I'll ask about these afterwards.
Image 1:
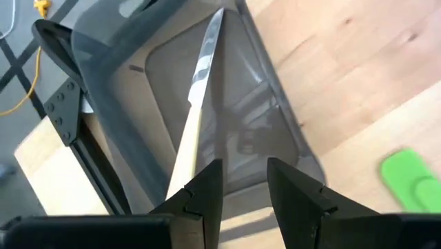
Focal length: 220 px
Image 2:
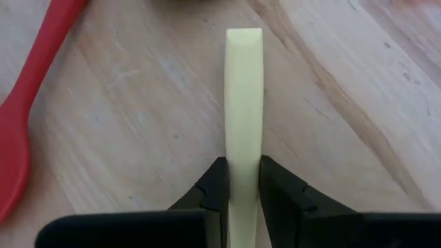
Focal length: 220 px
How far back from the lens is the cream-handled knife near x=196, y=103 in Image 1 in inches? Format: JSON {"value_in": 7.5}
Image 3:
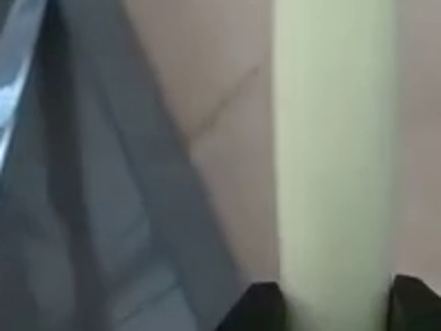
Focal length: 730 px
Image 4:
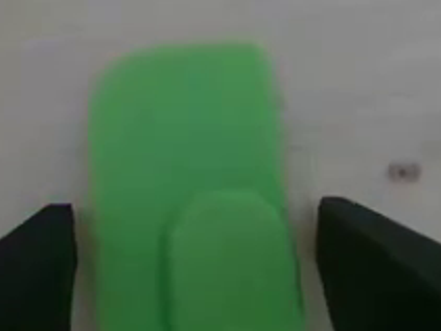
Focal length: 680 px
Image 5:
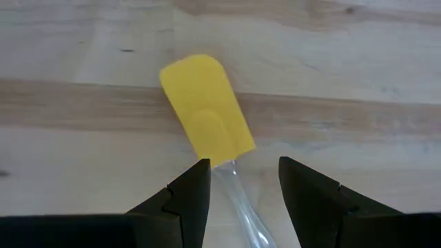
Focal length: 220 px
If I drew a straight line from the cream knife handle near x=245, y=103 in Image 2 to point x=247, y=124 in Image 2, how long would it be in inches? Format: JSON {"value_in": 0.4}
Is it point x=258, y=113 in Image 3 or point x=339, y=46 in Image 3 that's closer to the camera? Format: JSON {"value": "point x=339, y=46 in Image 3"}
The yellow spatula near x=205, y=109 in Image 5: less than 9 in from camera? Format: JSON {"value": true}
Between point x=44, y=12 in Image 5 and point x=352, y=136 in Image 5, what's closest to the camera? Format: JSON {"value": "point x=44, y=12 in Image 5"}
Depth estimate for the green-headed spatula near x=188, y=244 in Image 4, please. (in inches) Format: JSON {"value_in": 4.1}
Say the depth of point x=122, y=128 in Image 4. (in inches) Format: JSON {"value_in": 4.2}
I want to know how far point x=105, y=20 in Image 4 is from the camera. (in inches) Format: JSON {"value_in": 4.3}
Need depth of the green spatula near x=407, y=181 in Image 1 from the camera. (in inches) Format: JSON {"value_in": 7.1}
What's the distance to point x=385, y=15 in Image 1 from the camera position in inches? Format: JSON {"value_in": 7.2}
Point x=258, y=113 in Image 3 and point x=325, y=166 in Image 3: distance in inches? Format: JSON {"value_in": 5.4}
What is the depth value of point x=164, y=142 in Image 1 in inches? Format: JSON {"value_in": 9.8}
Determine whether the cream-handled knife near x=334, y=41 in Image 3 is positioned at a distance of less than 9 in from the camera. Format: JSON {"value": true}
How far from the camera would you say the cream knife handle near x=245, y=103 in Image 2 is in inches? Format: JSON {"value_in": 4.0}
